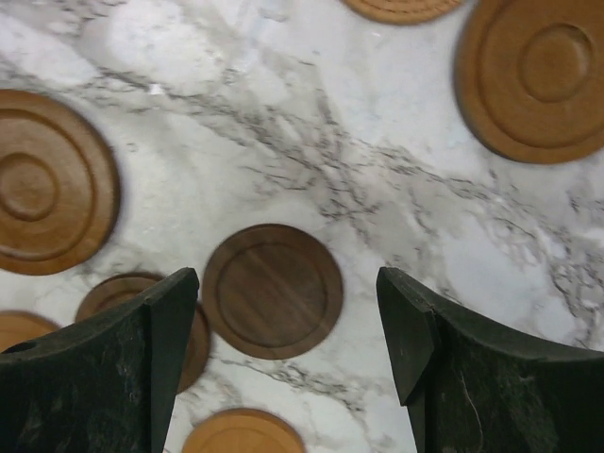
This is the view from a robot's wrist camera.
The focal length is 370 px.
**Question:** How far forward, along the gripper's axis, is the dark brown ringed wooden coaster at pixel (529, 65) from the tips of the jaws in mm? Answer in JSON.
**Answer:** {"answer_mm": 116}

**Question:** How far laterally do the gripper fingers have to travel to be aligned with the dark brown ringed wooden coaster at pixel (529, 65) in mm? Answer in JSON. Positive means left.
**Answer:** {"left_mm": -134}

